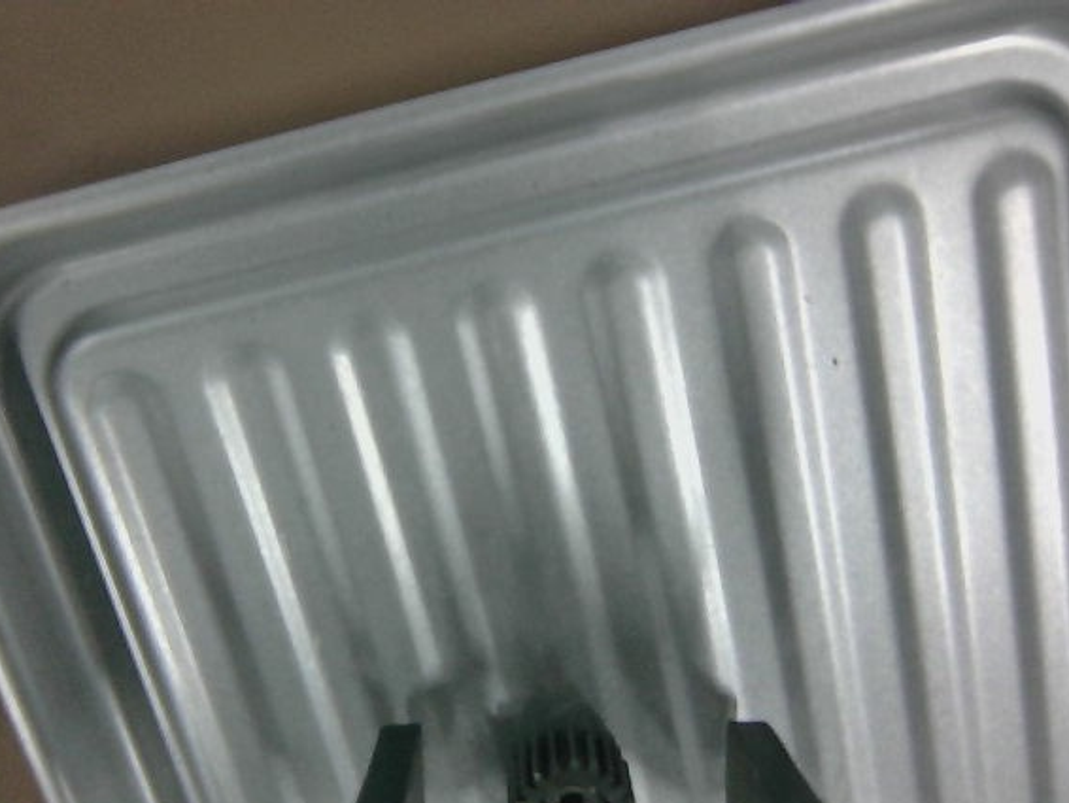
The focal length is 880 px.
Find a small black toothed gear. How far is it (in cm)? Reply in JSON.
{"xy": [569, 775], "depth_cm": 14.5}
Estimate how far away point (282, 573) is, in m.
0.148
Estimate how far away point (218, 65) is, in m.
0.129
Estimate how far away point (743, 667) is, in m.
0.153
